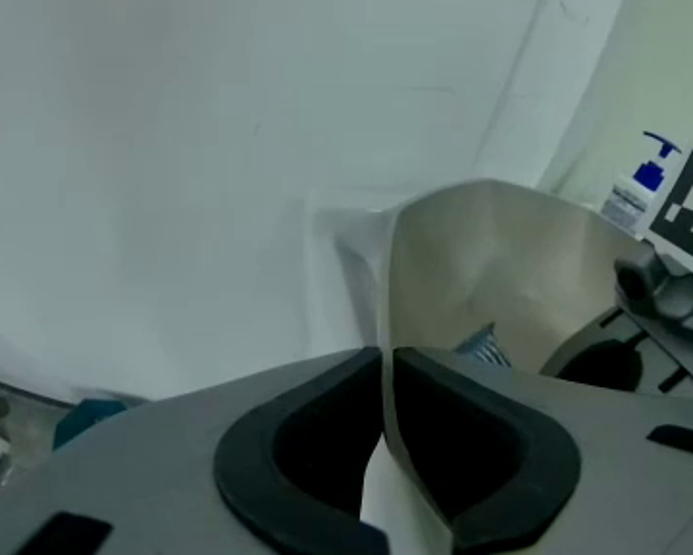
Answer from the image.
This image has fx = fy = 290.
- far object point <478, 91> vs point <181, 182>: point <181, 182>
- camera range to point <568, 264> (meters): 0.233
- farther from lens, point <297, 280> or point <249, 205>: point <297, 280>
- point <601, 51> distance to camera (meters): 0.156
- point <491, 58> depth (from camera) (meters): 0.170
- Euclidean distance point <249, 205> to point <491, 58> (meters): 0.246
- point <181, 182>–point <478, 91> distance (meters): 0.267
